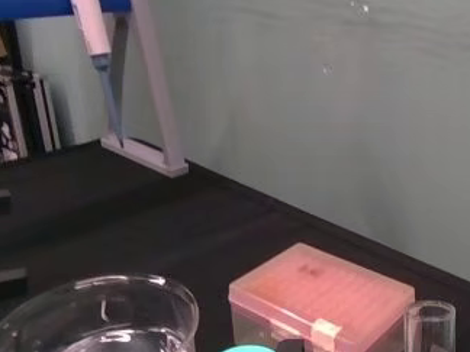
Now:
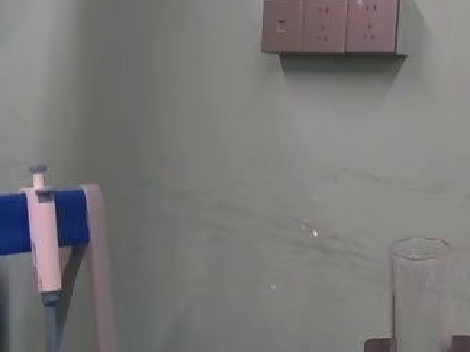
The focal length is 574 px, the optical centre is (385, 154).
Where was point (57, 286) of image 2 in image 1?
[106, 49]
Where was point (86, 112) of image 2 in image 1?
out of view
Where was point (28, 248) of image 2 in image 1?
[70, 10]
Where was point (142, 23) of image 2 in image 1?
out of view
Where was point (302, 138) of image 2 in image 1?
out of view
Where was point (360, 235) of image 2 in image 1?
[414, 4]
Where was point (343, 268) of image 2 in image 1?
[396, 43]
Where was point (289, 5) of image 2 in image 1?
out of view
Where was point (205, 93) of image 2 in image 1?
out of view
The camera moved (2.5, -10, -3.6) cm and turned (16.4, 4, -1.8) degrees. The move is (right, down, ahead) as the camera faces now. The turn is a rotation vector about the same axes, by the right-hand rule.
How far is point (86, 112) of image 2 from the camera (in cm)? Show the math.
Match in image 1: out of view, so can't triangulate
Depth by eye ≈ 131.8 cm
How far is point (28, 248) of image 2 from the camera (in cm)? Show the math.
Match in image 1: (70, 10)
Lens distortion: too large to triangulate
Depth by eye ≈ 66.2 cm
